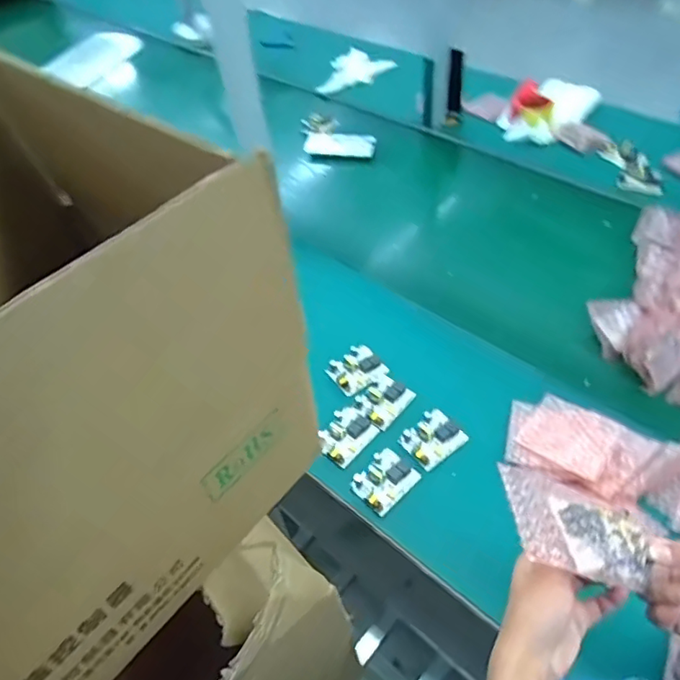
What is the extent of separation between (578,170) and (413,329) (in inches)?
23.21

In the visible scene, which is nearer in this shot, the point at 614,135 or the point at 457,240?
the point at 457,240

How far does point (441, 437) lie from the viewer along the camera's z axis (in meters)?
0.795

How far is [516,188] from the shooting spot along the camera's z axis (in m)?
1.202

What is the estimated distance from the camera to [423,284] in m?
1.070

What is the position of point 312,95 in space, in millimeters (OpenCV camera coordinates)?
(-76, -691, 1575)

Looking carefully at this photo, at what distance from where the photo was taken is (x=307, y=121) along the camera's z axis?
1.474m

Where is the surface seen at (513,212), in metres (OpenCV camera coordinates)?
(0.353, -0.259, 1.135)

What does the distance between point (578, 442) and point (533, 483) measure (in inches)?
12.67

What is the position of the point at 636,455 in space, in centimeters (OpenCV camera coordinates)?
(39.6, 15.4, 74.5)

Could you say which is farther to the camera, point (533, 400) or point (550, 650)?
point (533, 400)

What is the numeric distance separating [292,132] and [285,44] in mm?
570

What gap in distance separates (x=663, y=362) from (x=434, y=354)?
1.154 ft

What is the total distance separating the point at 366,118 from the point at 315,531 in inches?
40.21

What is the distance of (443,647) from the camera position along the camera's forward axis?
0.972 m

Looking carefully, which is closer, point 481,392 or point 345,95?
point 481,392

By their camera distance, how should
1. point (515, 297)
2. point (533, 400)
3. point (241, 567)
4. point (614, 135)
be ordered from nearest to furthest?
1. point (241, 567)
2. point (533, 400)
3. point (515, 297)
4. point (614, 135)

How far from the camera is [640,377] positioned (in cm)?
83.7

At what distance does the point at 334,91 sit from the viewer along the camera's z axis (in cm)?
160.3

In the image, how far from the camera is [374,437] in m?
0.815

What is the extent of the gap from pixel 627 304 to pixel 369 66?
1171 mm

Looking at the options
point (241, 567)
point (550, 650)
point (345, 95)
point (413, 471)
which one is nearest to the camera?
point (550, 650)

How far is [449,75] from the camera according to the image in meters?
1.327
